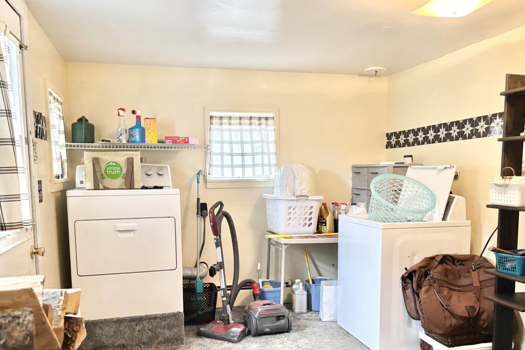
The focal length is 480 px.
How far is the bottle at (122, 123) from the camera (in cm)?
393.9
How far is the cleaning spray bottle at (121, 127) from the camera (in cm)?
393.9
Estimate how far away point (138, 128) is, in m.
3.921
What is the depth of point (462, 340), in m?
3.104
